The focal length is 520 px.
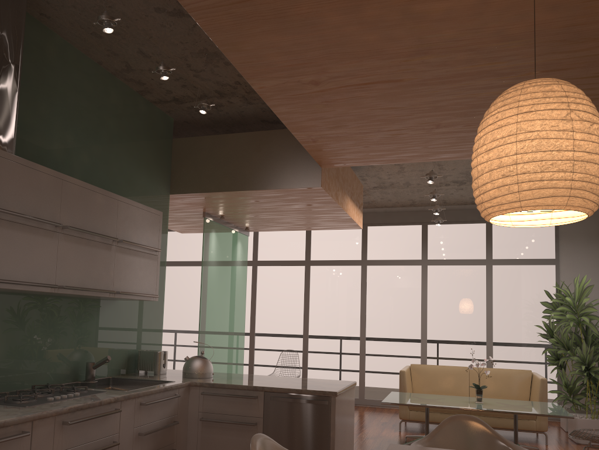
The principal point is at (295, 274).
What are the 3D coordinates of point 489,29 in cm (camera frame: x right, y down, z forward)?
(91, -116, 243)

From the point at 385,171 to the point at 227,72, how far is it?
10.4 ft

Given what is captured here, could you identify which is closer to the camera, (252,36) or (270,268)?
(252,36)

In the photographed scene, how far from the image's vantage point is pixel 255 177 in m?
4.90

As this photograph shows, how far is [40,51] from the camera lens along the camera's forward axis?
3556 mm

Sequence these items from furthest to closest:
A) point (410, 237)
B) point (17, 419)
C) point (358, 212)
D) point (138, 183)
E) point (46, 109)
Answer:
point (410, 237) > point (358, 212) > point (138, 183) > point (46, 109) > point (17, 419)

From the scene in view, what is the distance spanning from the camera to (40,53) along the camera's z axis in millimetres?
3551

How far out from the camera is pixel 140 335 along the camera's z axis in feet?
15.4

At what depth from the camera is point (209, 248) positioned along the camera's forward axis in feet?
19.9

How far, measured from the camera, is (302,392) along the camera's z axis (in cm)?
382

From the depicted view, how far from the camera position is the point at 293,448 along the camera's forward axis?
3.81m

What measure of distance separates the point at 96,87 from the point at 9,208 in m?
1.70

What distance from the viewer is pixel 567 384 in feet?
23.2

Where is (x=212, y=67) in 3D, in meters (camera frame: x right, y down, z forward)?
(-0.67, -1.66, 4.12)

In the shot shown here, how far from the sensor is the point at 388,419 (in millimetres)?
7623

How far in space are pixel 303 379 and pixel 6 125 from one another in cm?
290

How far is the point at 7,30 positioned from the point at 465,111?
2796 mm

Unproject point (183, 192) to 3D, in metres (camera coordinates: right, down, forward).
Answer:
(-1.11, -0.82, 5.11)

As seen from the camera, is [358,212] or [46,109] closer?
[46,109]

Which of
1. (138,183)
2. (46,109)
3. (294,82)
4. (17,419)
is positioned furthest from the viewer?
(138,183)

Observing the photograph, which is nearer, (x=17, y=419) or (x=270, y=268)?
(x=17, y=419)

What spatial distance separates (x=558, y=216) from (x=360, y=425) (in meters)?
5.76

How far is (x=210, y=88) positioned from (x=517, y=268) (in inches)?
231
